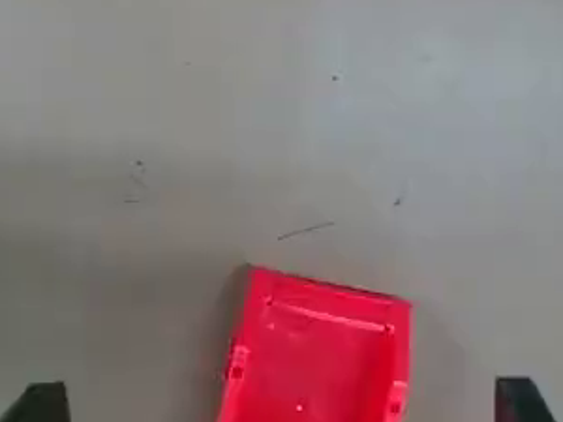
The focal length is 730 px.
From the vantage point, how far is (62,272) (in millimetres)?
546

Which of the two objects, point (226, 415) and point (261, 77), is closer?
point (226, 415)

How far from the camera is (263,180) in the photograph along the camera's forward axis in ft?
1.732

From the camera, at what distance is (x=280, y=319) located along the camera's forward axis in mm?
536

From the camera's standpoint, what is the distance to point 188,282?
21.33 inches

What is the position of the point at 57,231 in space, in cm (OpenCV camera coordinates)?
(-16.2, 1.4, 54.2)

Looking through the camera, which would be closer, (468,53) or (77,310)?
(468,53)

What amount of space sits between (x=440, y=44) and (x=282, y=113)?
0.406 feet

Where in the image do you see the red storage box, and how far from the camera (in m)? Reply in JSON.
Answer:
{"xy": [303, 421], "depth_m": 0.547}

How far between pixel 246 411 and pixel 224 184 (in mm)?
166

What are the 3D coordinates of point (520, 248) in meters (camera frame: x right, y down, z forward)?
(0.174, 0.027, 0.524)

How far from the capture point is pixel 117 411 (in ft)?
1.832

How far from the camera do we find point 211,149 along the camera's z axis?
0.527 m

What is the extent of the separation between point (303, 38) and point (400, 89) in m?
0.079

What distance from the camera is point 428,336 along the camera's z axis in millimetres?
538

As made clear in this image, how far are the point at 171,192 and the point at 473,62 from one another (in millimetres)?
237

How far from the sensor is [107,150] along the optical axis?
531mm

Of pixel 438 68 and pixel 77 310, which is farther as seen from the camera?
pixel 77 310
